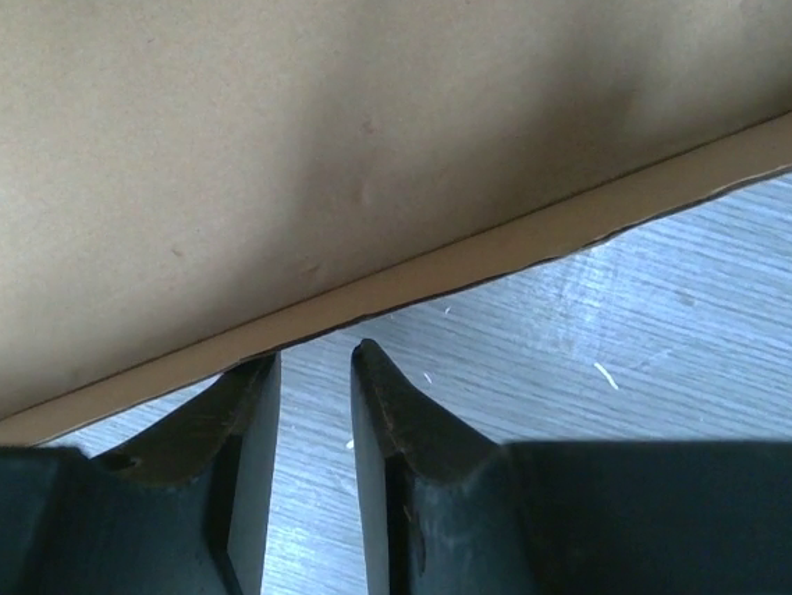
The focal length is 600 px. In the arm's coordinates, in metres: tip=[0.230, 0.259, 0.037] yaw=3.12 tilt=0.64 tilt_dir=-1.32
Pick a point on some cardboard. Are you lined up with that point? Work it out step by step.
Cardboard: pixel (177, 140)
Spot straight below the gripper: (320, 337)
Offset right in the image ≈ -0.044 m
Offset up in the image ≈ 0.050 m
Image right, in the arm's axes = (cos(yaw), sin(yaw)) = (cos(3.12), sin(3.12)) = (-1.000, 0.022)
Image up, in the arm's axes = (-sin(yaw), cos(yaw)) = (-0.022, -1.000)
Move = offset right × image right + offset up × image up = -0.044 × (-1.000, 0.022) + 0.050 × (-0.022, -1.000) = (0.043, -0.051) m
Goal = tip + move = (0.230, 0.259) + (0.043, -0.051) = (0.273, 0.208) m
Length of the move = √(0.043² + (-0.051)²) = 0.067 m
Lined up (within 0.02 m)? 0.067 ≥ 0.02, so no
